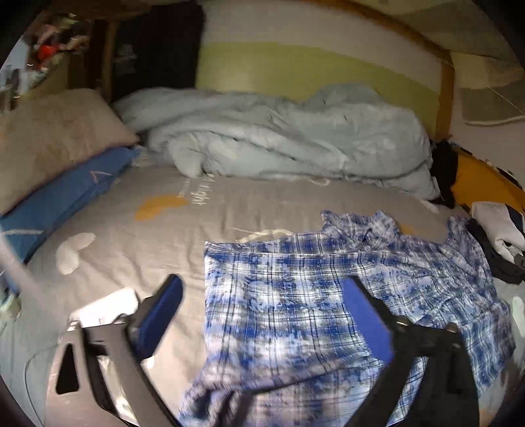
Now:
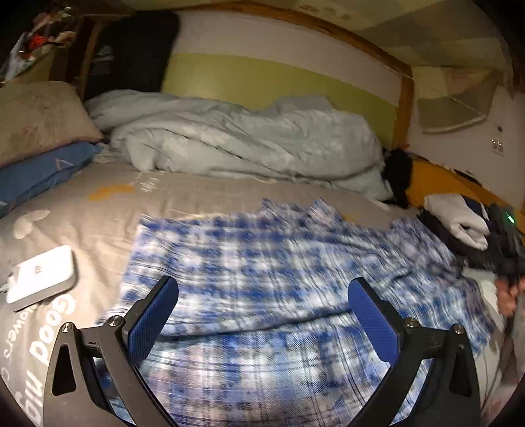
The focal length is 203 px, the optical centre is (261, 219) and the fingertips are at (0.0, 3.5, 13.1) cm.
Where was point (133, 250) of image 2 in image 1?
[208, 293]
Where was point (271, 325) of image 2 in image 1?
[350, 364]
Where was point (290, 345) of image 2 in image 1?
[362, 380]
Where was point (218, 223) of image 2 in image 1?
[285, 246]
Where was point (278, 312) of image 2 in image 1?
[355, 351]
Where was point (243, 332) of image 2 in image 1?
[327, 373]
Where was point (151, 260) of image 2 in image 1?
[232, 306]
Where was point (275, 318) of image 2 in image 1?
[353, 358]
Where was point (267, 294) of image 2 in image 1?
[343, 330]
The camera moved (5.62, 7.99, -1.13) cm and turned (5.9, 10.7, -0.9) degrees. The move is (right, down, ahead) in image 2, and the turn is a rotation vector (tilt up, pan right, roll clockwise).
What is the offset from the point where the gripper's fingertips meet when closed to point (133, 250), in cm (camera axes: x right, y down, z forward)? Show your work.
In image 1: (208, 293)
Lens distortion: significant, but it mostly cancels in the depth
Without the rotation = (208, 293) rotated by (-5.9, -10.7, 0.9) degrees = (160, 323)
Disparity in y = 323 - 250 = 73 px
Pixels from centre = 323 - 219 = 104 px
Depth = (focal length · move down - pixels from centre · move ahead) / disparity = (203 · 7.99 - 104 · (-1.13)) / 73 = (1621.97 - (-117.52)) / 73 = 1739.49 / 73 = 23.8 cm
Right of the camera ≈ -17.7 cm
Down from the camera ≈ 4.3 cm
From the fingertips = (right, down, depth) - fingertips = (-17.7, 4.3, 23.8) - (0.0, 3.5, 13.1) = (-17.7, 0.8, 10.7) cm
Is that point where the fingertips would close? no
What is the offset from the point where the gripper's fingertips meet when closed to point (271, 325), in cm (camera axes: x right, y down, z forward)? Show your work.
In image 1: (350, 364)
Lens distortion: too large to triangulate
Depth by eye ≈ 18.1 cm
Right of the camera ≈ 1.0 cm
Down from the camera ≈ 10.4 cm
From the fingertips = (right, down, depth) - fingertips = (1.0, 10.4, 18.1) - (0.0, 3.5, 13.1) = (1.0, 6.9, 5.0) cm
Is that point where the fingertips would close? no
